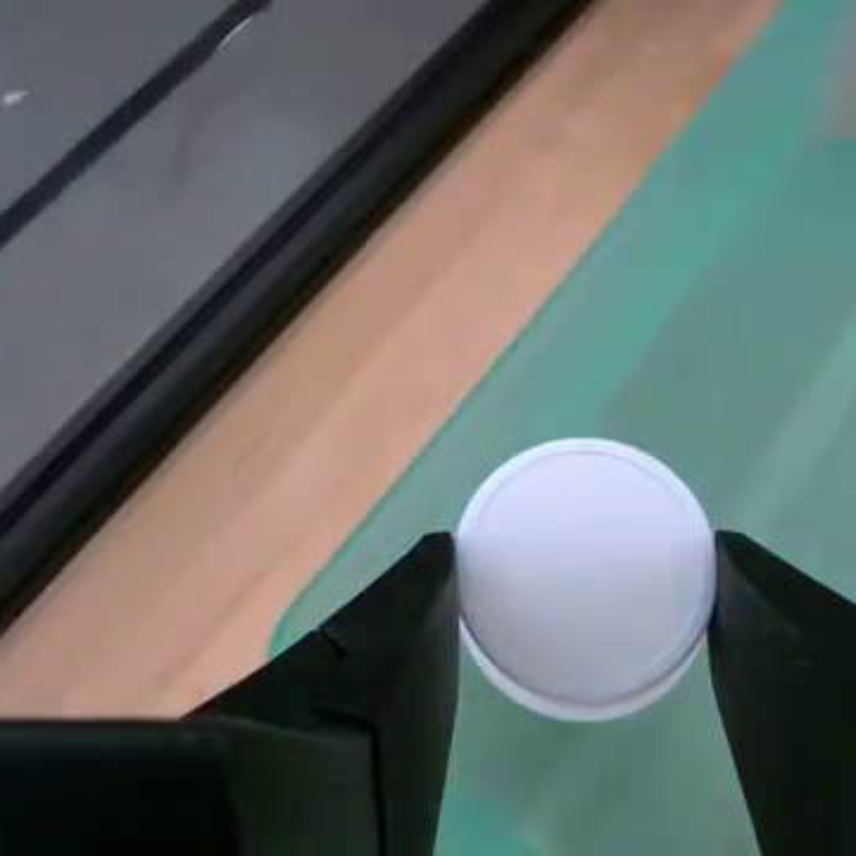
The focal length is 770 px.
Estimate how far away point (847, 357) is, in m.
0.224
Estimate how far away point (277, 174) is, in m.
1.466
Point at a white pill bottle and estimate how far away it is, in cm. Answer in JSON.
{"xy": [586, 576], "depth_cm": 9.9}
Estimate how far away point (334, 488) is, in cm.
22.6
